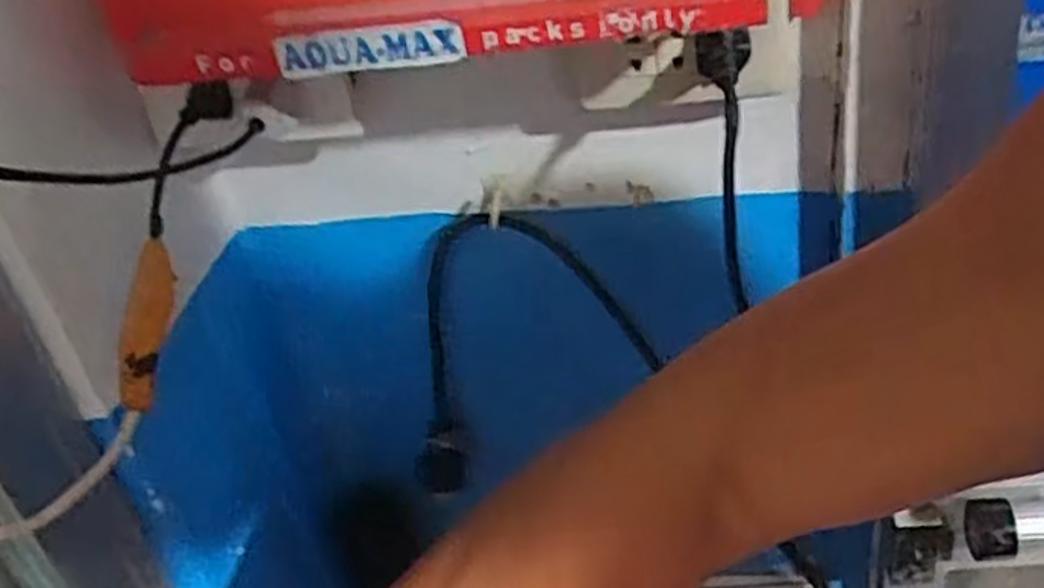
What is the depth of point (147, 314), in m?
0.472
